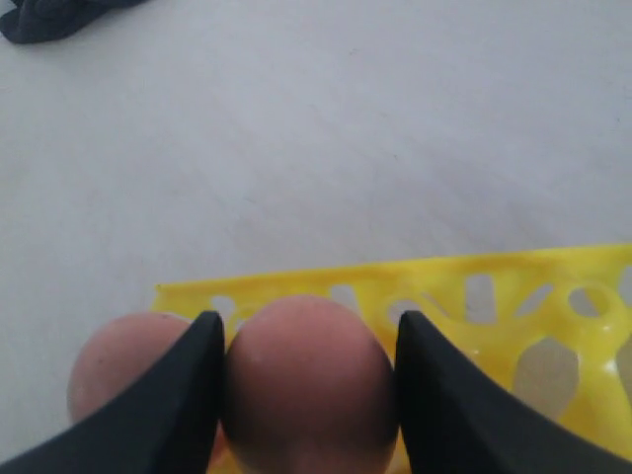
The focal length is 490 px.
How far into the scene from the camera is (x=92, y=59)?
435mm

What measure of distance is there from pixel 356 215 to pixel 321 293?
0.04m

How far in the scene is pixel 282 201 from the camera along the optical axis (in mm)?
252

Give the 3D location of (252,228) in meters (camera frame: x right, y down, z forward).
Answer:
(-0.031, 0.006, 0.244)

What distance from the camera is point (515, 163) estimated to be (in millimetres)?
228

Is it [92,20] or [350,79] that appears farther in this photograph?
[92,20]

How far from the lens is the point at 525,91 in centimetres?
26.0

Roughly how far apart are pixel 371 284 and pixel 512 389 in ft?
0.21

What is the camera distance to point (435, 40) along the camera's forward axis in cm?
31.5

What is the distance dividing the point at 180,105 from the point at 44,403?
209 millimetres

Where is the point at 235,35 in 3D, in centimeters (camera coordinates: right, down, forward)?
(-6.4, -14.7, 39.6)

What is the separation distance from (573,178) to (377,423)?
16.3 centimetres

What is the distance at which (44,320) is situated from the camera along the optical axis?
239 millimetres

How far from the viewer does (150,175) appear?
0.975 ft

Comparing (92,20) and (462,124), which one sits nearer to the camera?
(462,124)

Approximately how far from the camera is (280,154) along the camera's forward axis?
0.28 meters

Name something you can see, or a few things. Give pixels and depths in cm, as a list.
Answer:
- brown egg (307, 385): 9.6 cm

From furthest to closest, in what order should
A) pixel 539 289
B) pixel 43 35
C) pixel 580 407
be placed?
pixel 43 35
pixel 539 289
pixel 580 407
